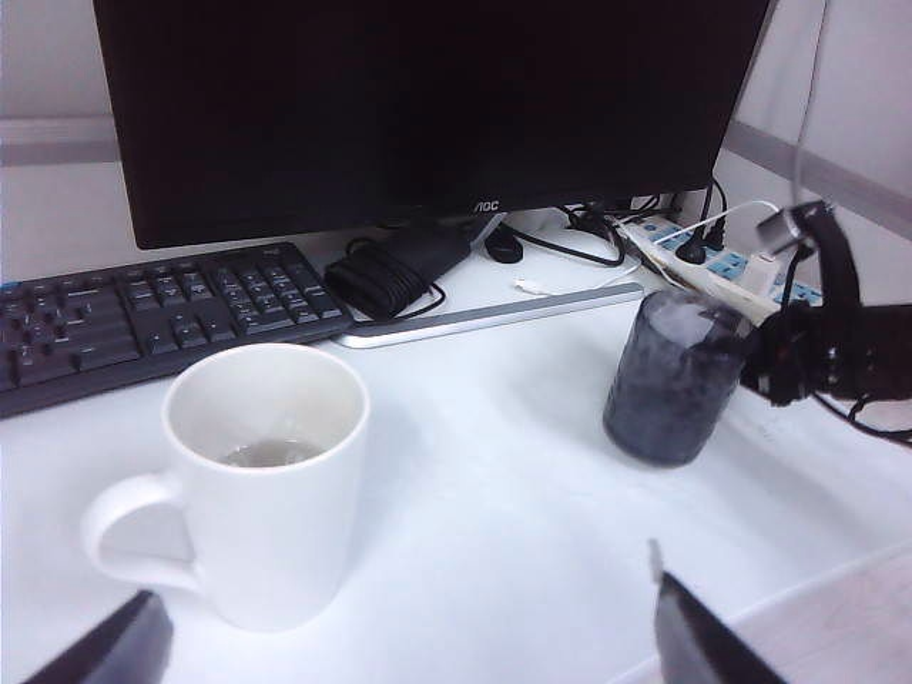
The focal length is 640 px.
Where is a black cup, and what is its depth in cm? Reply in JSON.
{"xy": [670, 379], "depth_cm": 39.9}
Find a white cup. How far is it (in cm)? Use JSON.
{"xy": [272, 486], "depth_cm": 25.1}
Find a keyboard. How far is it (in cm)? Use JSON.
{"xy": [157, 321], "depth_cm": 46.5}
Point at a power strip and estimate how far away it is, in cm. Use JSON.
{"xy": [714, 264], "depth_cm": 77.6}
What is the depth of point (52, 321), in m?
0.449
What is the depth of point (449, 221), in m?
0.639
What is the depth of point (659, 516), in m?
0.419
